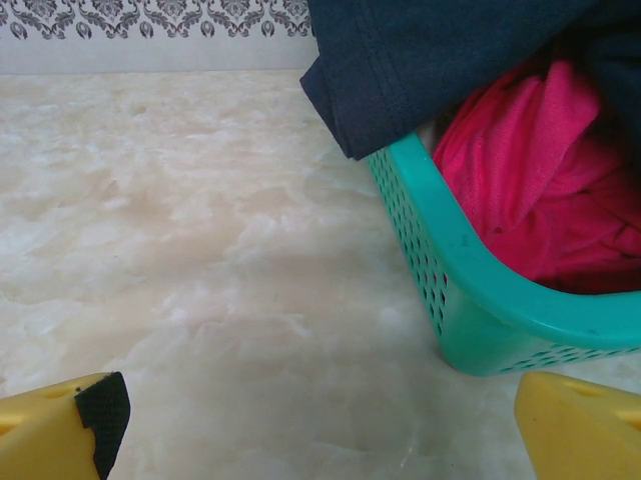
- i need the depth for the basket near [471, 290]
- Roughly 9.7 centimeters from the viewpoint.
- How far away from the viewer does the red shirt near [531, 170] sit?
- 16.6 centimeters or so.
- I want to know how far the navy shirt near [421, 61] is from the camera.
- Somewhere near 13.6 centimeters.
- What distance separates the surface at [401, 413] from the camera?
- Maybe 17.7 centimeters.
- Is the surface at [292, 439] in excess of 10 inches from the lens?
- no
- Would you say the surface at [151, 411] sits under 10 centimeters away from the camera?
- no
